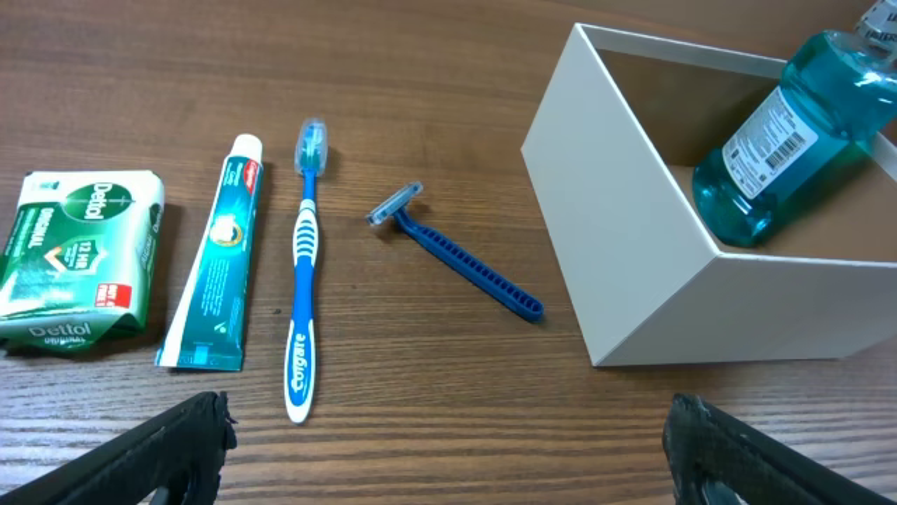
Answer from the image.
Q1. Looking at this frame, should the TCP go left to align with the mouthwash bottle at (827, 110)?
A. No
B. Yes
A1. A. No

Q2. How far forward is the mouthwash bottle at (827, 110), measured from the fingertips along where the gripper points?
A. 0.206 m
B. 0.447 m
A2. A. 0.206 m

